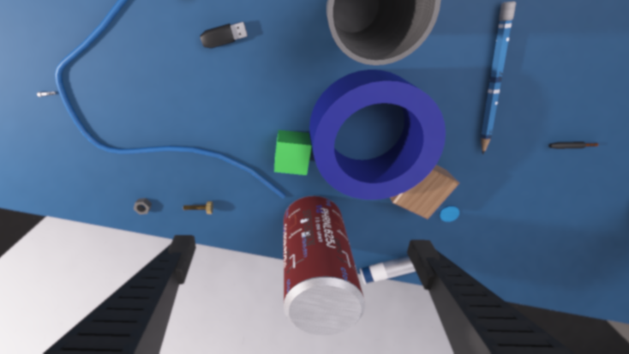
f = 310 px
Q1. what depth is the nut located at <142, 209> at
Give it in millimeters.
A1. 362 millimetres.

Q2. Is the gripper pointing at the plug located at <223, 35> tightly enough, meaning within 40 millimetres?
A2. Nope.

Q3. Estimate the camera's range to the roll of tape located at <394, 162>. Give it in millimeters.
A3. 304 millimetres.

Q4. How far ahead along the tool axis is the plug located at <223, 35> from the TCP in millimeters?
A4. 186 millimetres.

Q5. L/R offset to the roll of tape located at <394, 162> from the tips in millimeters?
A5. Right 101 millimetres.

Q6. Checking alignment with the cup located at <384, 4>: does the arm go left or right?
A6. Right.

